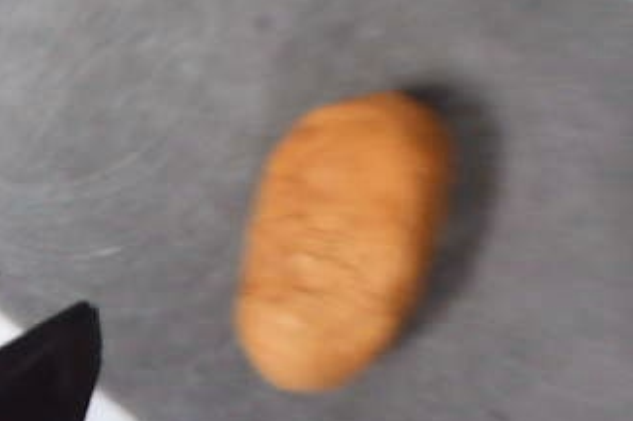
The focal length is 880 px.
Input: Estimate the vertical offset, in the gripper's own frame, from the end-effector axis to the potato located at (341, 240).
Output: 1.9 inches down
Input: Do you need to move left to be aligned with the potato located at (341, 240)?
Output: Yes
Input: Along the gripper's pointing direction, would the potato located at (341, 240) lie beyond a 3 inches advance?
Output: Yes
